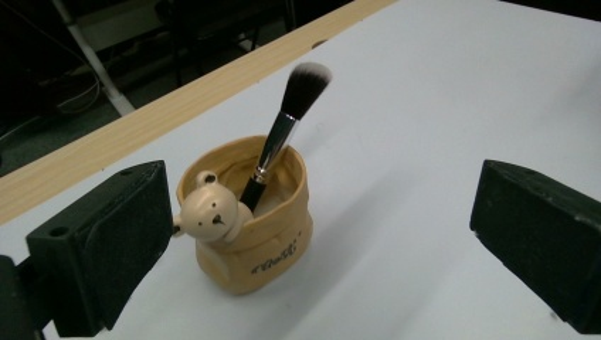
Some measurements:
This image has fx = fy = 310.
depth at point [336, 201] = 25.9 centimetres
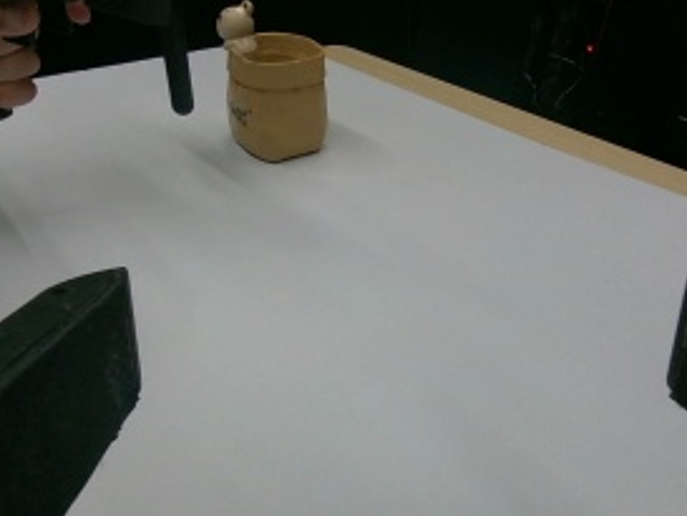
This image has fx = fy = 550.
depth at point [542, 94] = 190.0 centimetres
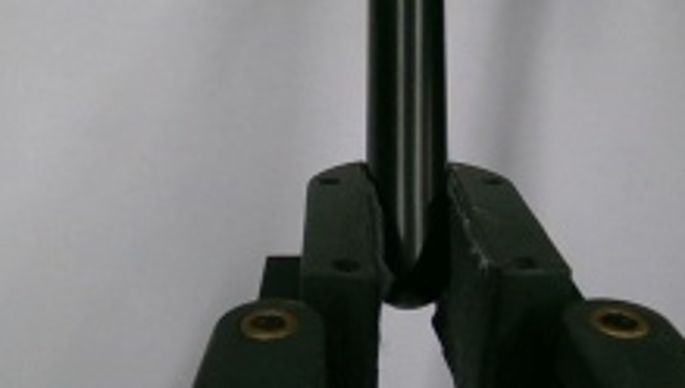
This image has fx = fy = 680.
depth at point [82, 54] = 19.0 centimetres
